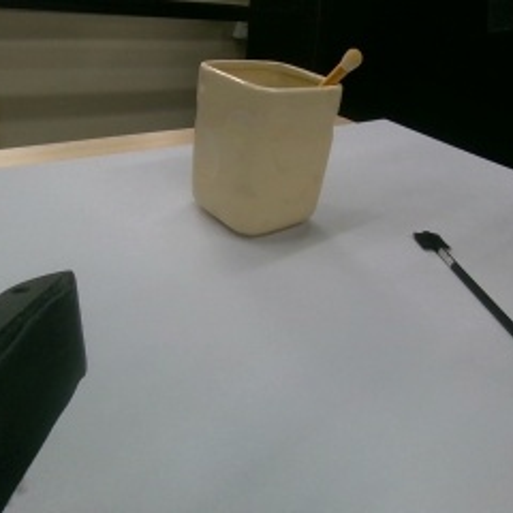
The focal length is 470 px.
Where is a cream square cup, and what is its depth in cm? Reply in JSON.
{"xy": [268, 112], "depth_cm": 29.1}
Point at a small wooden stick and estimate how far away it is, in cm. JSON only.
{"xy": [351, 58], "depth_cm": 31.5}
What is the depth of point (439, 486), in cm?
19.6
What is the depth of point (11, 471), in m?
0.070
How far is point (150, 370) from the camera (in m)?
0.228
